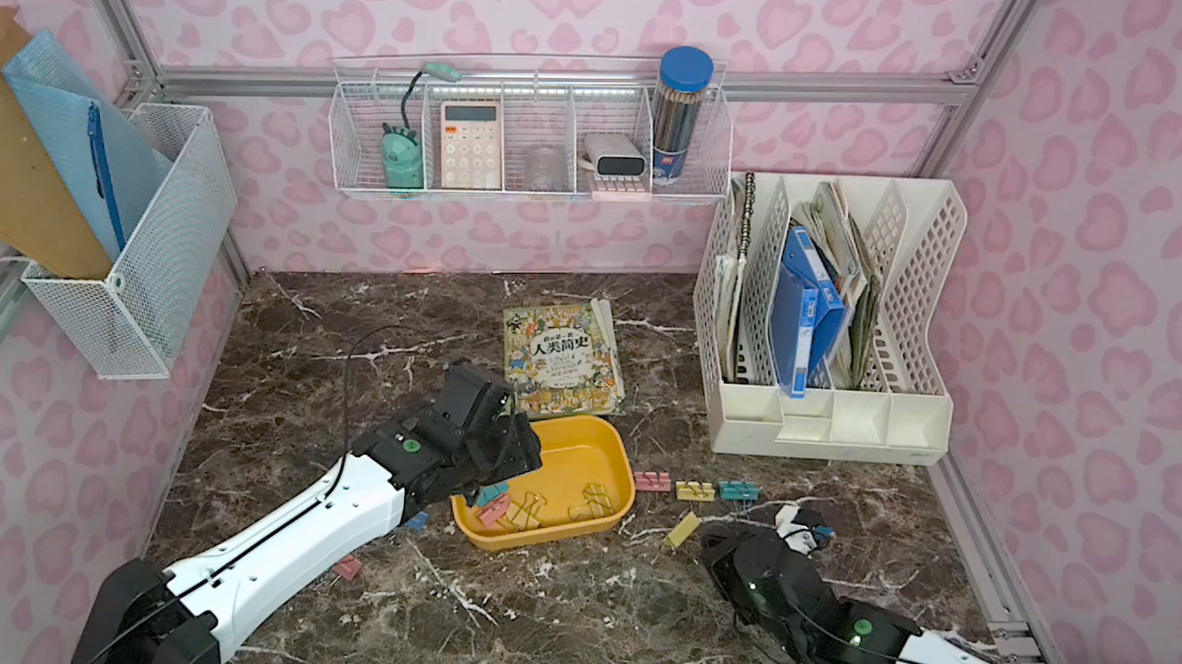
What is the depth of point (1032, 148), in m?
0.889
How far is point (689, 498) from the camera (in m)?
0.930
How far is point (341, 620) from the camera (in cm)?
84.5
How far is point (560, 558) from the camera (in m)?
0.894
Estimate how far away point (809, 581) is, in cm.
63.2
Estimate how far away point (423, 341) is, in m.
1.132
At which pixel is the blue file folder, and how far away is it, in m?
(808, 309), 0.882 m
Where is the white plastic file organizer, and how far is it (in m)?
(821, 295), 0.879 m
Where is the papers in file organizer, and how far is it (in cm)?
(832, 223), 93.9 cm
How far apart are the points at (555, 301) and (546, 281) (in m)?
0.053
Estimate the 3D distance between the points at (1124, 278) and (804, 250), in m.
0.348
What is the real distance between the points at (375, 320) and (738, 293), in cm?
61.6
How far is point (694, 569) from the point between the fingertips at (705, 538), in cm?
5.6
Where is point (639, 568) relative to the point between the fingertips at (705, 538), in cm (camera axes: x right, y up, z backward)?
-8.1, -4.9, -2.9
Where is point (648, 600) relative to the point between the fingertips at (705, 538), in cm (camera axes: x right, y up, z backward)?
-7.4, -8.1, 0.0
